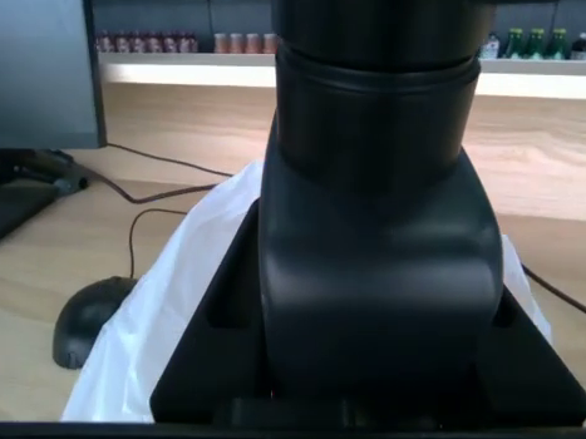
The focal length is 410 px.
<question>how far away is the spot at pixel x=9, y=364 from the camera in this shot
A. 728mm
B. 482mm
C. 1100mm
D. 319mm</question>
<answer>D</answer>
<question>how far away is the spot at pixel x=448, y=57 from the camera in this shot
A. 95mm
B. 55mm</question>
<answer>B</answer>
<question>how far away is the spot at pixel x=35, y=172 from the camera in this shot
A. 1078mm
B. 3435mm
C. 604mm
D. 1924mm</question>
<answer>C</answer>
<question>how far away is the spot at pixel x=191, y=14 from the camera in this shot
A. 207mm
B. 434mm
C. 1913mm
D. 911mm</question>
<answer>C</answer>
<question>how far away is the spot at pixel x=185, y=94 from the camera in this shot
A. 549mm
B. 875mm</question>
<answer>A</answer>
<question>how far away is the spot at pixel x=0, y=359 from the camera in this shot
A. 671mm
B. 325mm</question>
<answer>B</answer>
